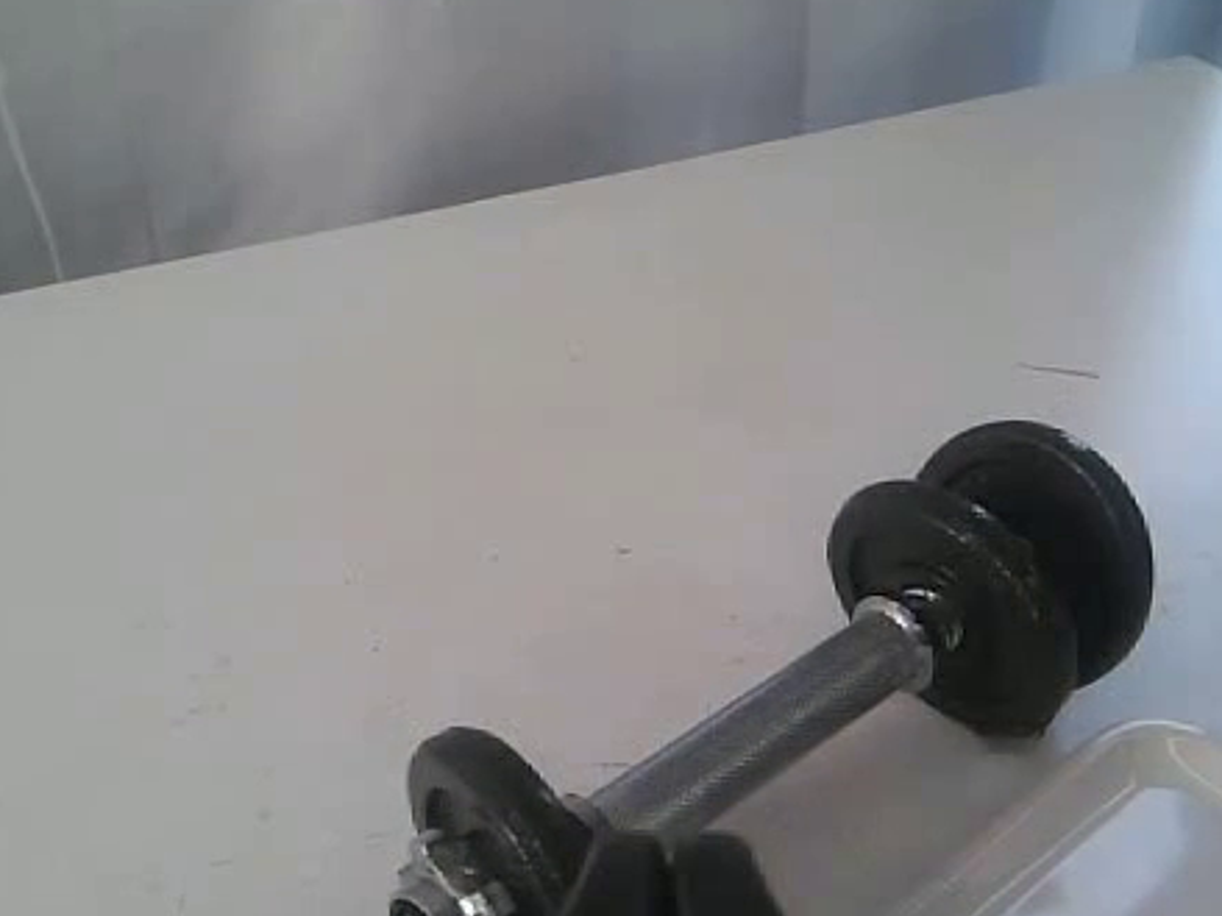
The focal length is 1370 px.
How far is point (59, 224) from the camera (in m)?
0.681
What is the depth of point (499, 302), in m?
0.676
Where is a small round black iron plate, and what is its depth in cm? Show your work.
Location: (1028, 474)
Opposite edges: (981, 427), (1139, 632)
Size in the image = √((1139 − 981)² + (632 − 427)²) = 259 px
Real size ≈ 8.4 cm
Depth = focal length × real size / size in the image = 1370 × 8.4 / 259 = 44.4 cm
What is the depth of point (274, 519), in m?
0.521
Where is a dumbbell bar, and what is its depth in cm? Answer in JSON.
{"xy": [992, 574], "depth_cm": 40.5}
